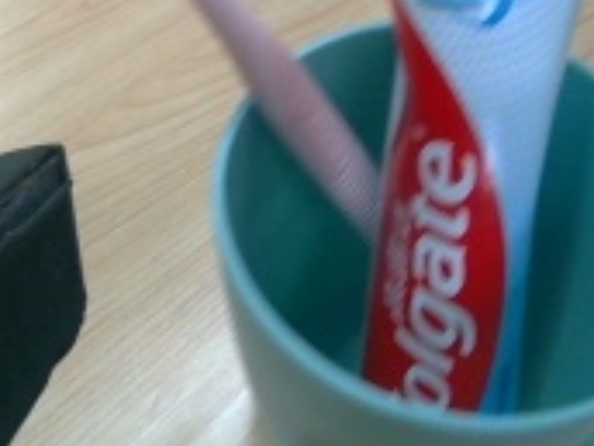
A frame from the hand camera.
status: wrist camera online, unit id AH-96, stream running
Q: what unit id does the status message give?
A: the unit id is AH-96.
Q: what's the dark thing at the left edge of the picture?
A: part of the gripper, most likely
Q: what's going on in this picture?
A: a teal cup holding a colgate toothpaste tube and a pink toothbrush sits on a light wood surface, with a dark gripper part at the left edge.
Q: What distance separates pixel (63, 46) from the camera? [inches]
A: Depth: 11.2 inches.
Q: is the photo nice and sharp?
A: no, it's fairly blurry and low-res.
